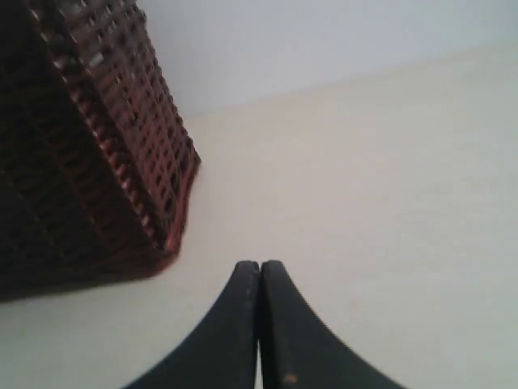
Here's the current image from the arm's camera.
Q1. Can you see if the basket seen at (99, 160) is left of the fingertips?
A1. yes

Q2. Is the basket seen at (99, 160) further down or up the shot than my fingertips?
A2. up

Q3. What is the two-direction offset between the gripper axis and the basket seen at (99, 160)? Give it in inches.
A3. left: 4.9 inches and down: 1.1 inches

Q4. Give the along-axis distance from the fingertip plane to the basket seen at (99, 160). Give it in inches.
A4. 8.3 inches

